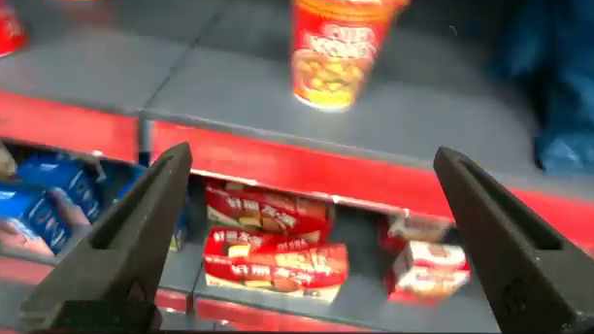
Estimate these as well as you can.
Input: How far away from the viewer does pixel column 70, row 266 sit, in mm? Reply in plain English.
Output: The z-distance from the camera to pixel column 70, row 266 is 69 mm.
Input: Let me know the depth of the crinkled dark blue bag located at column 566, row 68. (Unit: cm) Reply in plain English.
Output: In camera coordinates, the crinkled dark blue bag located at column 566, row 68 has a depth of 29.3 cm.
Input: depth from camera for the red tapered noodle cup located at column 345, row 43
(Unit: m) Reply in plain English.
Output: Looking through the camera, the red tapered noodle cup located at column 345, row 43 is about 0.245 m away.
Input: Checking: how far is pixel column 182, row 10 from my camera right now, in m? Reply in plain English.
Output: Pixel column 182, row 10 appears at a camera distance of 0.408 m.
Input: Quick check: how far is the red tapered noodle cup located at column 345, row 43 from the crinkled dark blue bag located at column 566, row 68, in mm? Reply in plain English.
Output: The Euclidean distance from the red tapered noodle cup located at column 345, row 43 to the crinkled dark blue bag located at column 566, row 68 measures 217 mm.
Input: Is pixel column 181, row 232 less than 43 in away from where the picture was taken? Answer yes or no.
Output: yes
